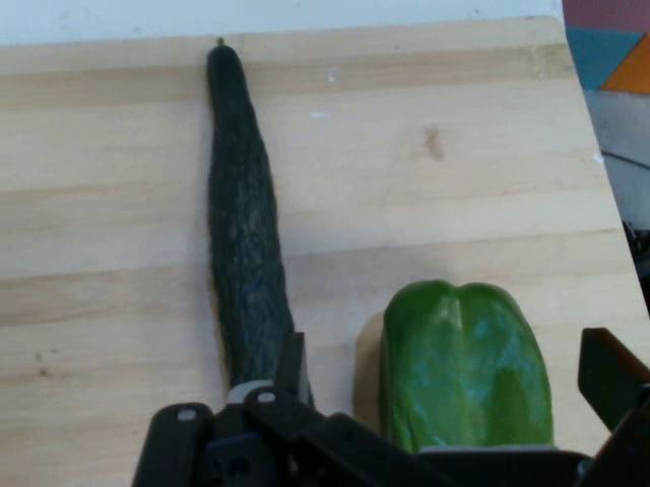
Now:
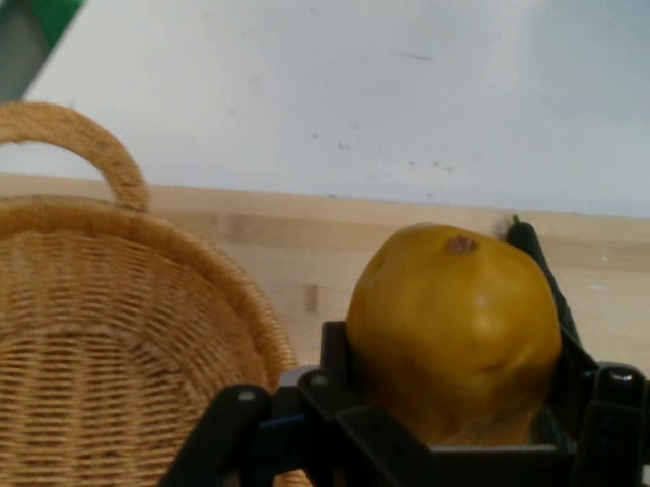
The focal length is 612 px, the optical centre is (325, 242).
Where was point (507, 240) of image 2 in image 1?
[211, 73]
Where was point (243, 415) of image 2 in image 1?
on the gripper
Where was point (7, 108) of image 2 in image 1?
out of view
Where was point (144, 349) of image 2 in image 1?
out of view
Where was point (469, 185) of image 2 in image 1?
[185, 12]
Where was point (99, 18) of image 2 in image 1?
out of view
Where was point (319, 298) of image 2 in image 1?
out of view
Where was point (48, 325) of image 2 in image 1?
out of view
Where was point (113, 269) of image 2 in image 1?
out of view
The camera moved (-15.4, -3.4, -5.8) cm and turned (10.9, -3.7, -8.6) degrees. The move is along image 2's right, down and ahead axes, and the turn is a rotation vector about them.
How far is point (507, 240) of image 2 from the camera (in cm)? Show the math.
In image 1: (211, 73)
Lens distortion: small
With the camera's turn undone = (211, 73) rotated by (-10.9, 3.7, 8.6) degrees = (271, 183)
Disparity in x = 271 - 507 = -236 px
Pixels from centre = 271 - 325 = -54 px
Depth = (focal length * move right - pixels from centre * move ahead) / disparity = (612 * (-15.4) - (-54) * (-5.8)) / (-236) = (-9424.8 - 313.2) / (-236) = -9738 / (-236) = 41.3 cm
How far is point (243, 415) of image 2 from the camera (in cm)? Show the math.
In image 1: it moves with the camera, so can't triangulate
Depth ~ 12.0 cm
